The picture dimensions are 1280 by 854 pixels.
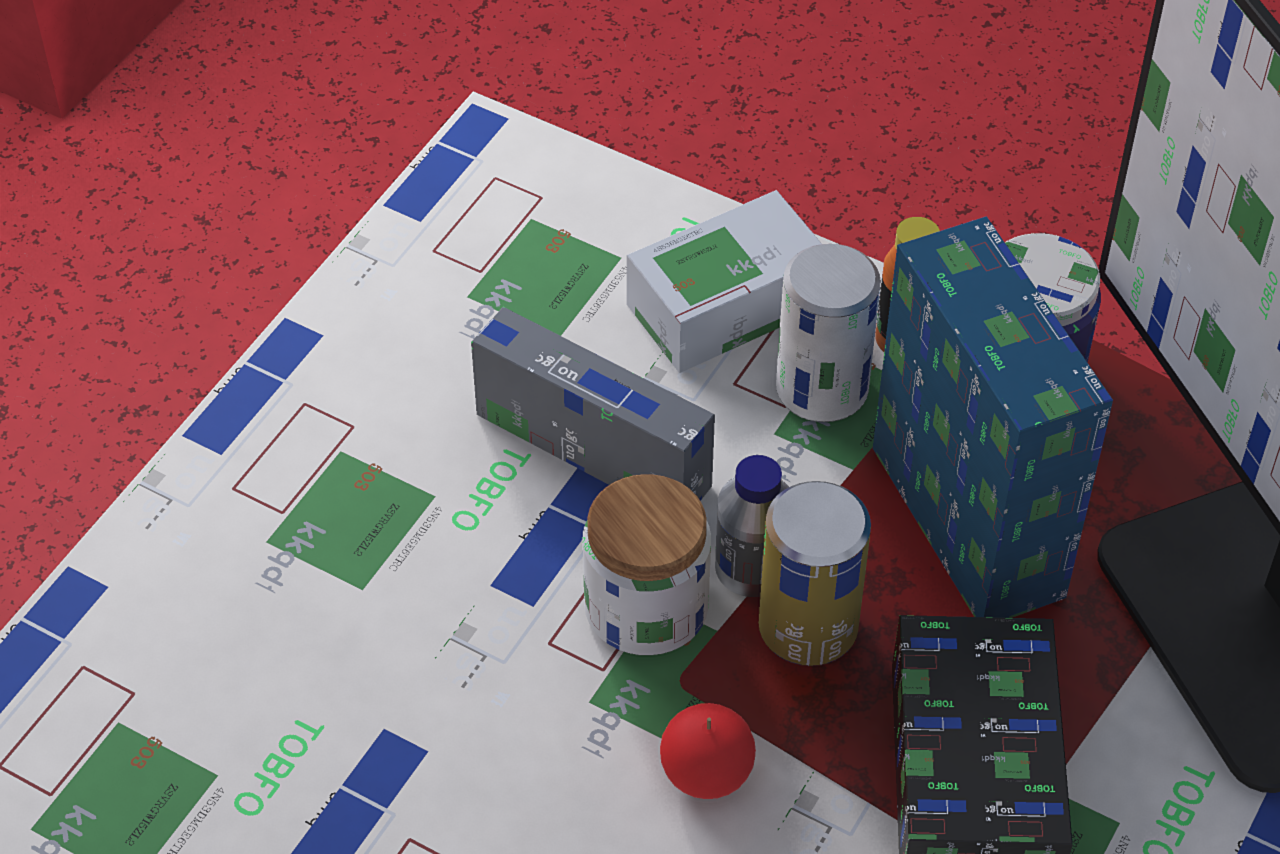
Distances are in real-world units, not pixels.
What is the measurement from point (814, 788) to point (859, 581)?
135mm

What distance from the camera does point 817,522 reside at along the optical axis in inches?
62.75

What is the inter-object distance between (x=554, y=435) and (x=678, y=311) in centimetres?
12.6

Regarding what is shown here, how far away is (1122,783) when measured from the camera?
1.620m

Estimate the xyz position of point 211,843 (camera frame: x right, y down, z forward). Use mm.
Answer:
(-268, 260, 1592)

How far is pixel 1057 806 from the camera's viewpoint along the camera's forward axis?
1538 millimetres

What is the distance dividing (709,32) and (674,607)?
162.6 centimetres

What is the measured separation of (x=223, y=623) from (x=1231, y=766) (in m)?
0.663

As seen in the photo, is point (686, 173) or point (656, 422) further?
point (686, 173)

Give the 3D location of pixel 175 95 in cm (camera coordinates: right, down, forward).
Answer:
(-56.1, -40.0, 307.5)

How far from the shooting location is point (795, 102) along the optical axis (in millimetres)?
3070

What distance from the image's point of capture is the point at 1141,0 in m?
3.182

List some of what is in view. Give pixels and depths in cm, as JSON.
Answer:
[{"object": "jar", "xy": [646, 564], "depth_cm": 160.3}, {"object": "box", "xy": [979, 737], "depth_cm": 156.7}]

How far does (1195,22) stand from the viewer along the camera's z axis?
60.48 inches

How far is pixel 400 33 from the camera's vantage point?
314.3cm

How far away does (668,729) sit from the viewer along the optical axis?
5.231ft

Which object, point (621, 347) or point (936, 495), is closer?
point (936, 495)

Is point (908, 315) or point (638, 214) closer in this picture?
point (908, 315)
